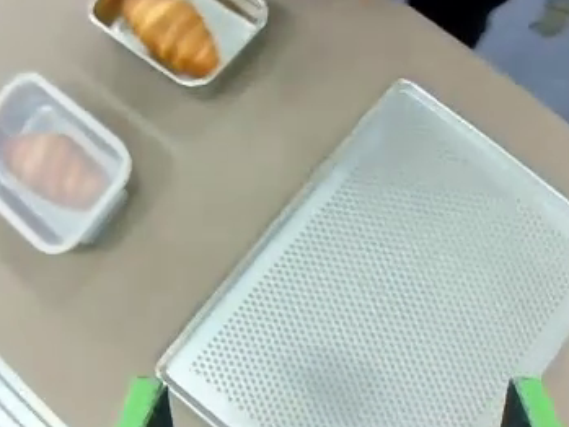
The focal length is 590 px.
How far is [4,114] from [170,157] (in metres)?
0.20

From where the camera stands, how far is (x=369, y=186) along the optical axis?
60.1 cm

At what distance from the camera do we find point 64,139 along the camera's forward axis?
0.60 m

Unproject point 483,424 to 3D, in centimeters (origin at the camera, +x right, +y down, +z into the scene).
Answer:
(19.5, 21.0, 53.7)

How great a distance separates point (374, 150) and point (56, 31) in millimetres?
417

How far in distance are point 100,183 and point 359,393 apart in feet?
1.12

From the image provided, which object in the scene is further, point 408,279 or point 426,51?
point 426,51

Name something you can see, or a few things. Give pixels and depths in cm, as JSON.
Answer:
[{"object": "perforated metal baking tray", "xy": [382, 315], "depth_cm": 57.1}, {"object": "bread", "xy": [172, 30], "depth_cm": 60.9}]

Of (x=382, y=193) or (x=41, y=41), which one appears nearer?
(x=382, y=193)

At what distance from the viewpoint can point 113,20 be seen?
2.135 ft

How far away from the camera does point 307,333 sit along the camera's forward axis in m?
0.57

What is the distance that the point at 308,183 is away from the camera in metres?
0.60

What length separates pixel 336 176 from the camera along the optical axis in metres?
0.60

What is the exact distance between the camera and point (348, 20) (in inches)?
25.50

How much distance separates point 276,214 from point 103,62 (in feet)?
0.91

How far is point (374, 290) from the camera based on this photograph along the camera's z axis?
577mm

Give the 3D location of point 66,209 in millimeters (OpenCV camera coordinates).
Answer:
(-238, -5, 612)
